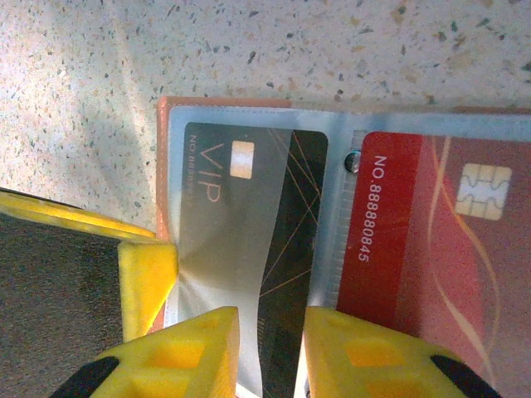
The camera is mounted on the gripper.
- Reading the scene right to left like a line of text, which comes first, the red credit card seen at 437,269 or the black VIP card seen at 251,186?
= the red credit card
- Looking at this photo, which side of the red credit card seen at 437,269 holds the black VIP card seen at 251,186, left or right?
= left
